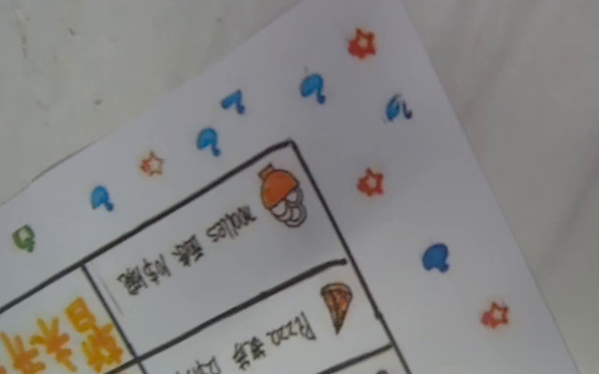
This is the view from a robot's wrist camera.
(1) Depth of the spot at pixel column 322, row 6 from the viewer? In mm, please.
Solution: 122 mm
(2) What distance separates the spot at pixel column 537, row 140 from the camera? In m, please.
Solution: 0.106 m
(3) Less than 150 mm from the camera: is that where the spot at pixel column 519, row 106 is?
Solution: yes
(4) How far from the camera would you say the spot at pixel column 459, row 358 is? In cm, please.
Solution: 12.2 cm
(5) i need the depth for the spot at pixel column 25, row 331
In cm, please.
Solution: 17.8 cm
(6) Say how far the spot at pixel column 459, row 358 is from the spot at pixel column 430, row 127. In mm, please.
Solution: 55 mm
